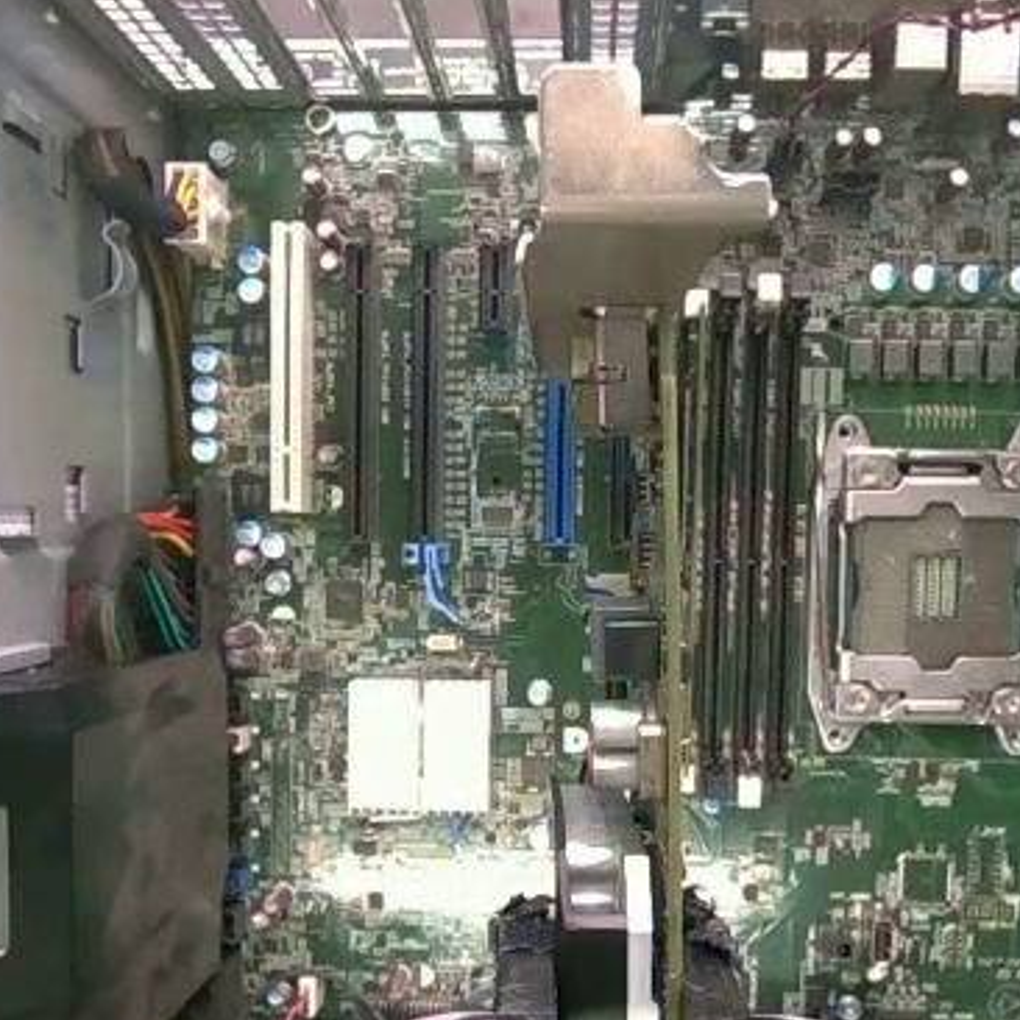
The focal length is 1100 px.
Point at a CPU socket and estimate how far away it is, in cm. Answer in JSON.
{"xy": [935, 553], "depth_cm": 33.4}
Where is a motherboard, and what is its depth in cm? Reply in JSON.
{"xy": [960, 377], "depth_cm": 33.1}
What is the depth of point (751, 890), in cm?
34.6
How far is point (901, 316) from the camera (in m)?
0.332
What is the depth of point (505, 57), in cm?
30.0
